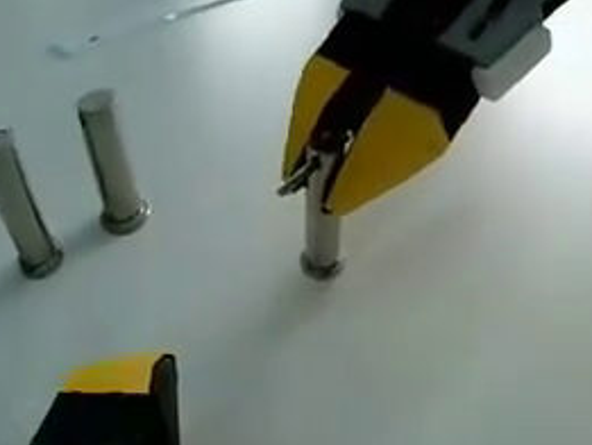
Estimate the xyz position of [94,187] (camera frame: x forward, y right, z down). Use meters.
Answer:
(0.254, -0.116, -0.015)

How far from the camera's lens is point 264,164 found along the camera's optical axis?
0.266 metres

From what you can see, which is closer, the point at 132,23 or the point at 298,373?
the point at 298,373

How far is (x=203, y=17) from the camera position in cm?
46.4

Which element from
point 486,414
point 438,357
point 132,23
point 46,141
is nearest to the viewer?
point 486,414

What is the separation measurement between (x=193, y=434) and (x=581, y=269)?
7.23 inches

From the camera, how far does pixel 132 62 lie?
14.85 inches

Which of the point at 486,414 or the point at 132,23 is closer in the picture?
the point at 486,414

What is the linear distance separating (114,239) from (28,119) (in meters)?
0.162

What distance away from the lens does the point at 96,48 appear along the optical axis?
0.406 m

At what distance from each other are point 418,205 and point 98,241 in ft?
0.534

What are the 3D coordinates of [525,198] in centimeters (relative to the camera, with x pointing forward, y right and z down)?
(23.9, 12.4, -1.1)

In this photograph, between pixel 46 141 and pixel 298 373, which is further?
pixel 46 141

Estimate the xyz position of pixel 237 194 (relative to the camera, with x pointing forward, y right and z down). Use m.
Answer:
(0.248, -0.031, -0.014)

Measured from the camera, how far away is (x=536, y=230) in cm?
22.0

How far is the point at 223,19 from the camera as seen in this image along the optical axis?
0.455m

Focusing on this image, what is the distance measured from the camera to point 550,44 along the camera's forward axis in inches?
5.58

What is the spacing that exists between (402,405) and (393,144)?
0.298 ft

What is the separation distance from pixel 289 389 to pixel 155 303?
6.8cm

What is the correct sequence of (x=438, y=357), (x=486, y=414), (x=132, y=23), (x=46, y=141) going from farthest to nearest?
(x=132, y=23) > (x=46, y=141) > (x=438, y=357) > (x=486, y=414)

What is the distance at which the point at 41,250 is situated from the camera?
0.666 ft

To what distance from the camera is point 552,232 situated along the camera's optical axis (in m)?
0.217

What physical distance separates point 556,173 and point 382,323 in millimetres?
155
